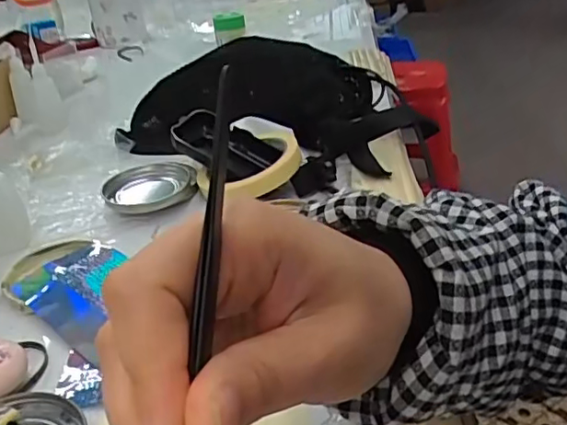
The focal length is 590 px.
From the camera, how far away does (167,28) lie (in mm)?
1304

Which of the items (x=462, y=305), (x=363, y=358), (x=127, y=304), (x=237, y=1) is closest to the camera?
(x=127, y=304)

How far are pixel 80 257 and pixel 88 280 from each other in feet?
0.121

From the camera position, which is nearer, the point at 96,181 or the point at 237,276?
the point at 237,276

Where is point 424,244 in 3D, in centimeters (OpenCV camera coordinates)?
(5.2, 1.2, 21.7)

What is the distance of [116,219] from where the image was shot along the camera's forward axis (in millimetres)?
507

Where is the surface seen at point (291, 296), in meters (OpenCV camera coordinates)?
(0.002, 0.024, 0.169)

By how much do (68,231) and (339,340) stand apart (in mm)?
390

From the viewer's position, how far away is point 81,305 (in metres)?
0.390

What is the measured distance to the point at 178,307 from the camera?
138mm

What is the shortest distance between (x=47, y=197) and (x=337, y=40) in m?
0.879

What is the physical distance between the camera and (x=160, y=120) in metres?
0.697

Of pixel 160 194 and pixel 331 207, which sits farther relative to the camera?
pixel 160 194

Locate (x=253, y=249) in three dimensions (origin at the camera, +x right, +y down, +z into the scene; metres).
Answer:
(-0.008, 0.010, 0.158)

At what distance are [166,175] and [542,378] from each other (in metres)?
0.375

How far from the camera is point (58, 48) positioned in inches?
35.58

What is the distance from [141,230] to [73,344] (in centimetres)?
15.4

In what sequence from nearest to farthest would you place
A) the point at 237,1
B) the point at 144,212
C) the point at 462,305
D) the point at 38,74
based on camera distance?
the point at 462,305, the point at 144,212, the point at 38,74, the point at 237,1

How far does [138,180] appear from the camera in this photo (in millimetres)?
562

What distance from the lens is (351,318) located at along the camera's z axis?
0.561 feet

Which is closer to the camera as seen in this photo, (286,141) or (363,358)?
(363,358)

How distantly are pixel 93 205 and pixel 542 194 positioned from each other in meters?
0.378

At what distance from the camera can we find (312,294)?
0.560 feet
